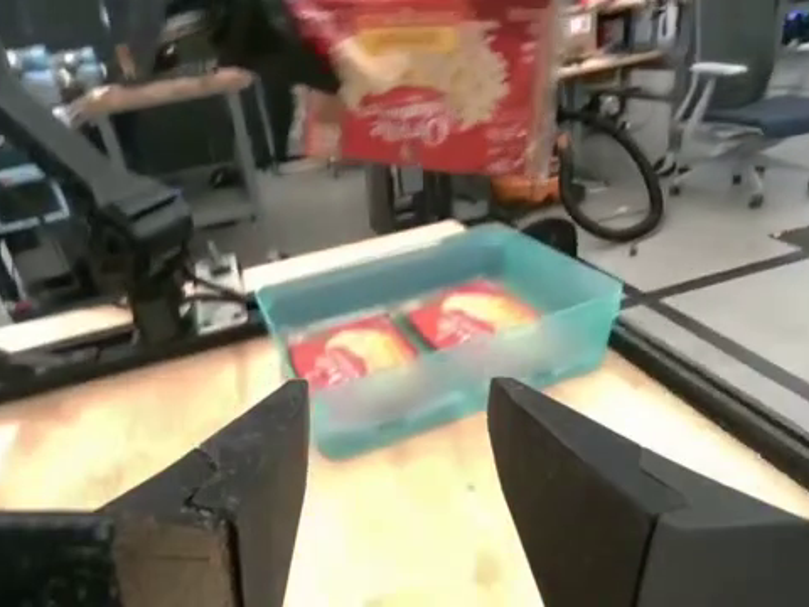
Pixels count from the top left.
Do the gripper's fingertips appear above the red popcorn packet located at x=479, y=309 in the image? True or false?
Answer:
False
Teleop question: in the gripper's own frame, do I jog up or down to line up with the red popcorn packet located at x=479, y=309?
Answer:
Down
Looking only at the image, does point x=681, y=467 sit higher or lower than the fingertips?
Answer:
Lower
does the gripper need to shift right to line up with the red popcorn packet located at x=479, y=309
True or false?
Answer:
True
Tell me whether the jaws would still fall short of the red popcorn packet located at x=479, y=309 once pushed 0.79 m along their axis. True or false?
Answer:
False
